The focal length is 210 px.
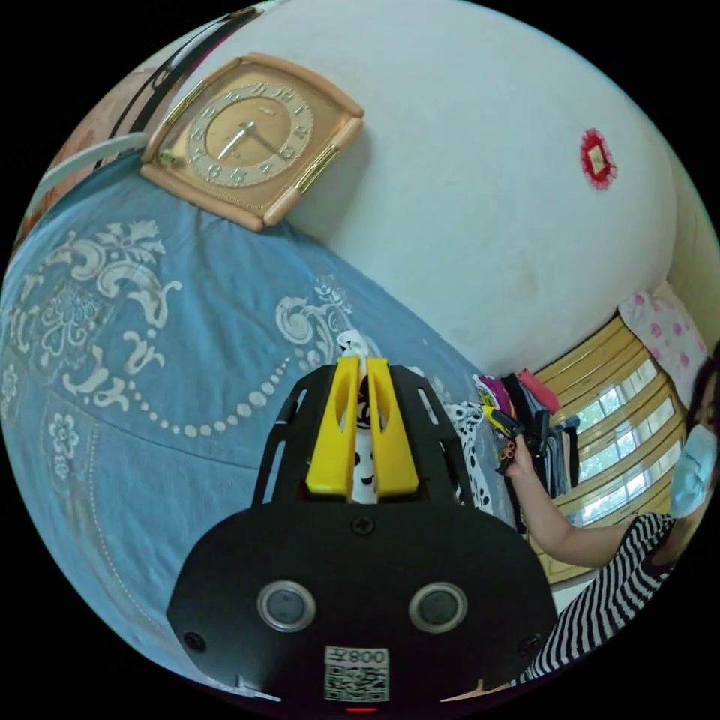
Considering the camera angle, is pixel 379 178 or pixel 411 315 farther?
pixel 411 315

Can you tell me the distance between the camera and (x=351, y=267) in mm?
614

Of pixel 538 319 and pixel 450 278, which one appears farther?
pixel 538 319

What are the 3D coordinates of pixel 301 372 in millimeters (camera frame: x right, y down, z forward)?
(-89, 8, 298)

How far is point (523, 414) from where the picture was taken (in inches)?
43.49

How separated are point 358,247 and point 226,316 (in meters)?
0.482

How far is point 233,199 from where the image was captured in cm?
30.6

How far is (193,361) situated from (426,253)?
69.4 cm

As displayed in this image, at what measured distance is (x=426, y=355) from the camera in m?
0.681

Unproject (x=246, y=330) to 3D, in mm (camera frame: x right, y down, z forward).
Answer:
(-160, -50, 262)

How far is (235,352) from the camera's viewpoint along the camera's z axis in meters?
0.237

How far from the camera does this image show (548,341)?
1.192 m

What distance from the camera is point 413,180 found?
425mm

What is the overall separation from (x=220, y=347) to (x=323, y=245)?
475 mm

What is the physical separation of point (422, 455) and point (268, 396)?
0.221 m

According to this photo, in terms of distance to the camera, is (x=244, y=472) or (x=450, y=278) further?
(x=450, y=278)

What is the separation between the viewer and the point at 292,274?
0.391 m

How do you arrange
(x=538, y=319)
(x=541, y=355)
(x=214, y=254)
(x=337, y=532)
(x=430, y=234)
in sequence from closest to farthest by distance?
1. (x=337, y=532)
2. (x=214, y=254)
3. (x=430, y=234)
4. (x=538, y=319)
5. (x=541, y=355)

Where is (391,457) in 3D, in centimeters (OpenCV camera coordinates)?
(1.0, 3.2, 7.1)

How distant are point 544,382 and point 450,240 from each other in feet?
5.426

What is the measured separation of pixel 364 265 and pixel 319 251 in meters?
0.174

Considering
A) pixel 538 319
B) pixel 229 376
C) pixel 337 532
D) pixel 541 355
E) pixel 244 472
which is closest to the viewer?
pixel 337 532

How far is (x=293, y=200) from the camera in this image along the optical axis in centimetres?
34.5
